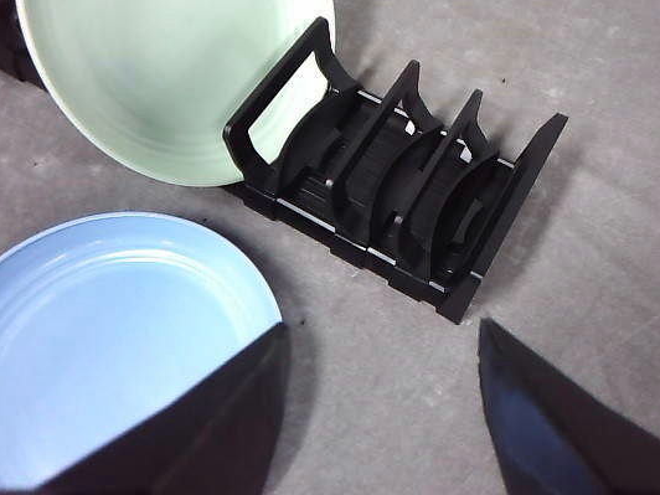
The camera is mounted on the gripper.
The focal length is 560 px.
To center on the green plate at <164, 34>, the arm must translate left.
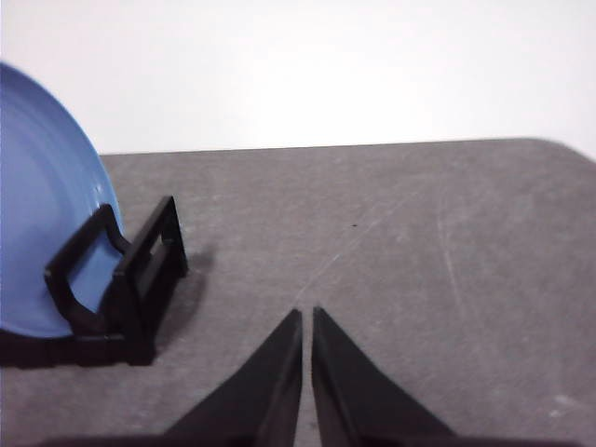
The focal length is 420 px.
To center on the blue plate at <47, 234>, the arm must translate left.
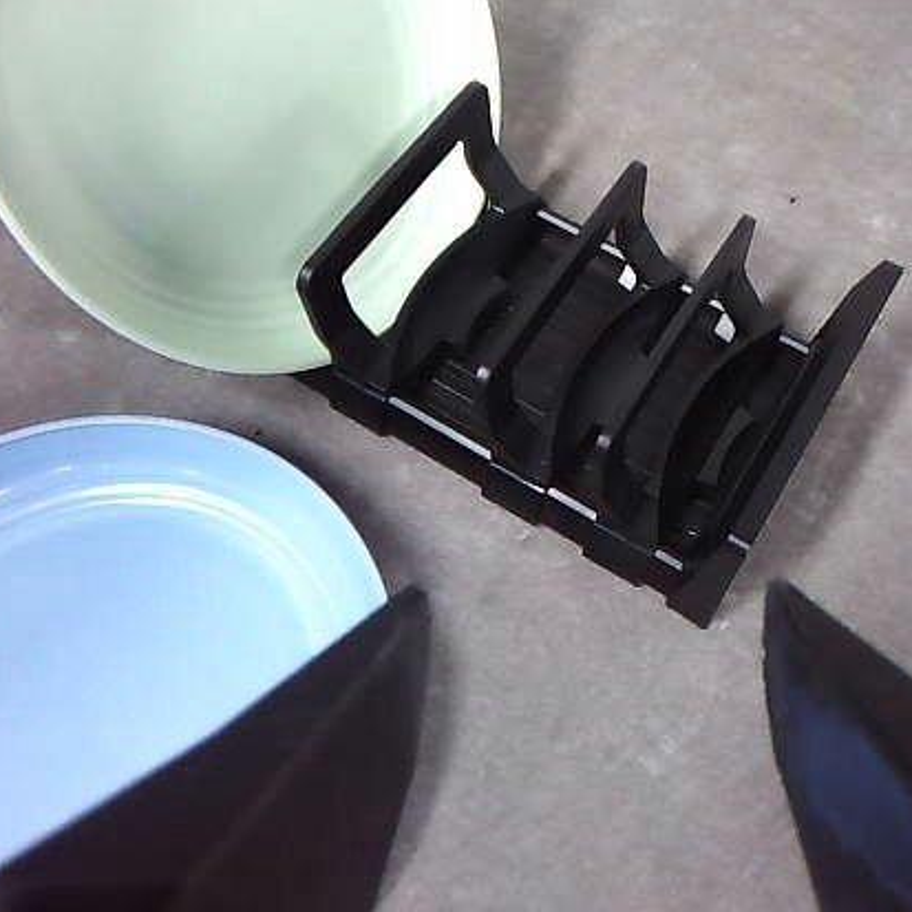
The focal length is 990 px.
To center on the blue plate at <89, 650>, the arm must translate left.
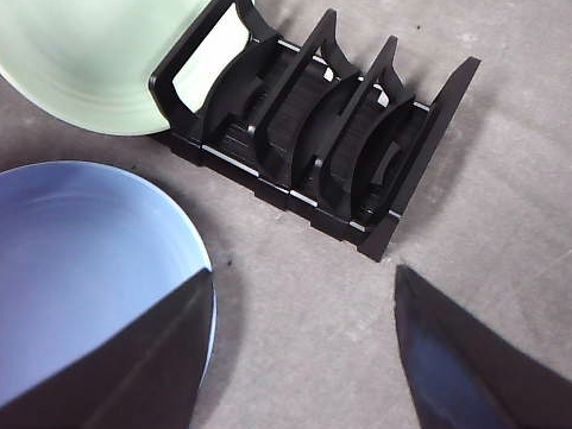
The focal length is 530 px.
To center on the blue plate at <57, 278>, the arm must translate left.
